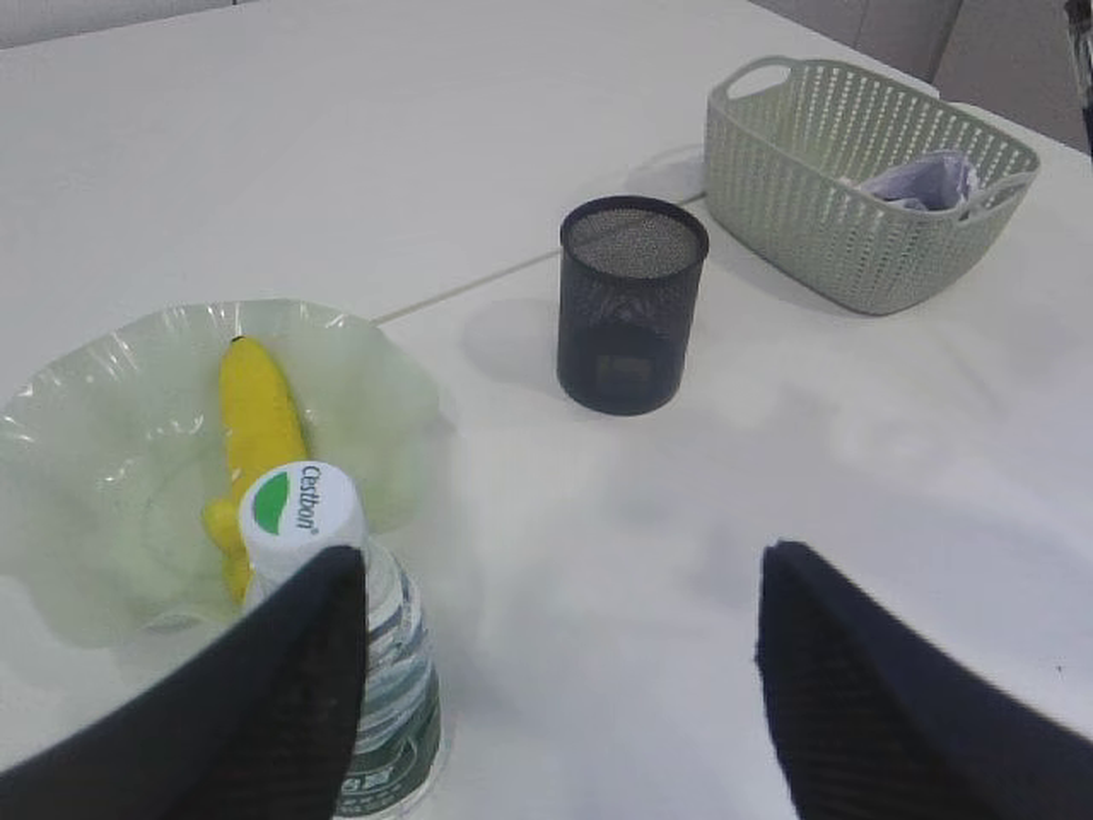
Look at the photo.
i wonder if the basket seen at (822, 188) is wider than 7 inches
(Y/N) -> Y
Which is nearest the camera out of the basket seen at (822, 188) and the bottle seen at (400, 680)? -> the bottle
